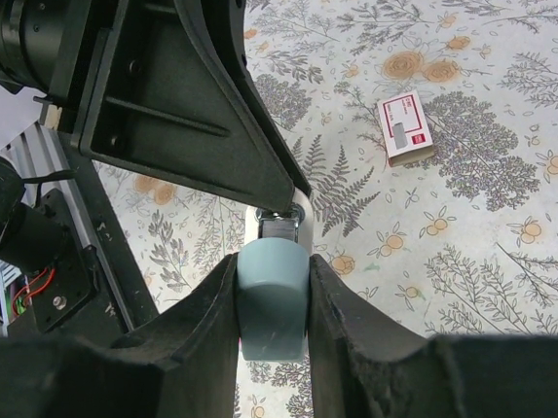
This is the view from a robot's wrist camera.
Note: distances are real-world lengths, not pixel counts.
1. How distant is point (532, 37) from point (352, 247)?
25.4 cm
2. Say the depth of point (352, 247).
34.1 cm
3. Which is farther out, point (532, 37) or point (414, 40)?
point (414, 40)
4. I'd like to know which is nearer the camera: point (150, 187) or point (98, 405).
point (98, 405)
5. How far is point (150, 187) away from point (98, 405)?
46.3 cm
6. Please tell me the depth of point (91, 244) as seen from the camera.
46.5 cm
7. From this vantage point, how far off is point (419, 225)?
32.8 cm
